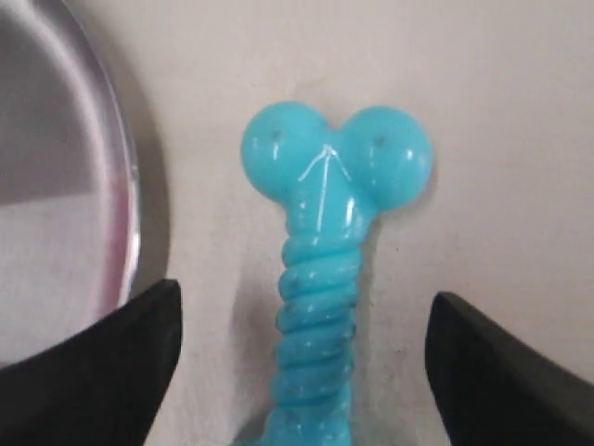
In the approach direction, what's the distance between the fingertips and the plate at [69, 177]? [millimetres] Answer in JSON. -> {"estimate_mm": 71}
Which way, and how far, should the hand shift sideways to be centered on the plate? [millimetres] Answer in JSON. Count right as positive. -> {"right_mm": -89}
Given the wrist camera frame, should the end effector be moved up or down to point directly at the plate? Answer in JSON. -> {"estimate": "up"}
